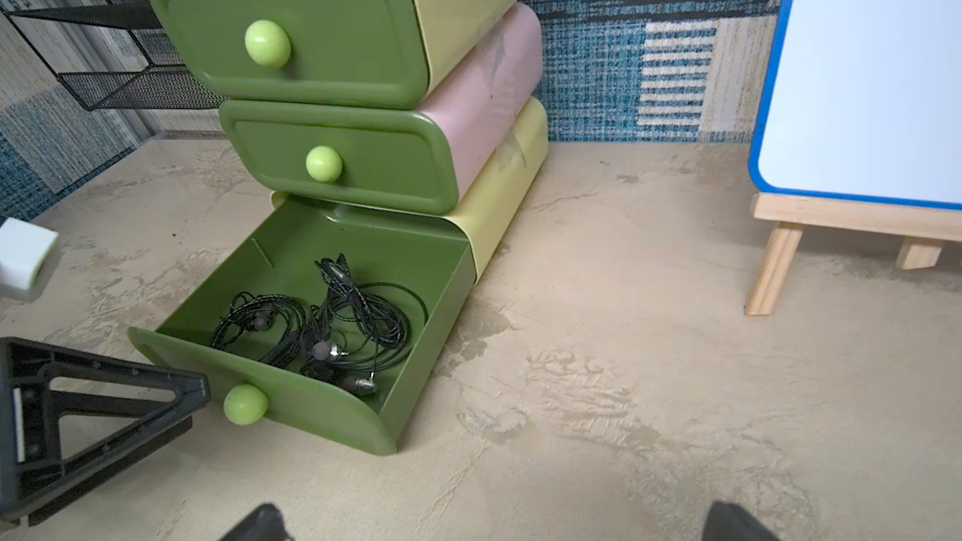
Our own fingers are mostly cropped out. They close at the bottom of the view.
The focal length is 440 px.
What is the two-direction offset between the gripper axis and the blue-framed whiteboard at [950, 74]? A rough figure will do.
Right 24cm, then up 8cm.

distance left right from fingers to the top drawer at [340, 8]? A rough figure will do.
Left 9cm.

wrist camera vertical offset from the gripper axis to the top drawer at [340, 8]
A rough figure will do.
Up 10cm.

